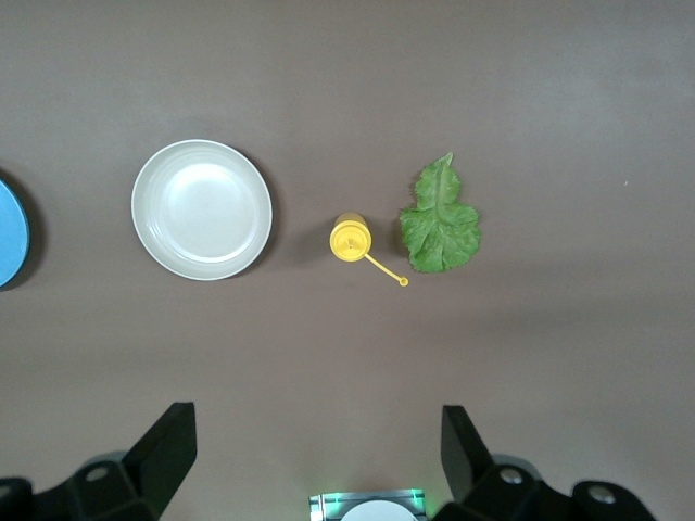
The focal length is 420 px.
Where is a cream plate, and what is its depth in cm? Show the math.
Pixel: (201, 208)
Edges: (131, 210), (272, 210)
Apparent span = 272 - 131 = 141 px
Real span ≈ 19.8 cm
Depth = focal length * real span / apparent span = 420 * 19.8 / 141 = 59.0 cm
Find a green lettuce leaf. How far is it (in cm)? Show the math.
Pixel: (440, 219)
Edges: (418, 178), (457, 268)
Apparent span = sqrt((457 - 418)^2 + (268 - 178)^2) = 98 px
Real span ≈ 14.5 cm
Depth = focal length * real span / apparent span = 420 * 14.5 / 98 = 62.1 cm
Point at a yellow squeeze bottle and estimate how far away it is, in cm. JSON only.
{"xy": [350, 238], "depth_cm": 47.0}
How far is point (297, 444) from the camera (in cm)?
69.5
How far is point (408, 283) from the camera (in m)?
0.639
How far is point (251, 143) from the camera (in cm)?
59.5
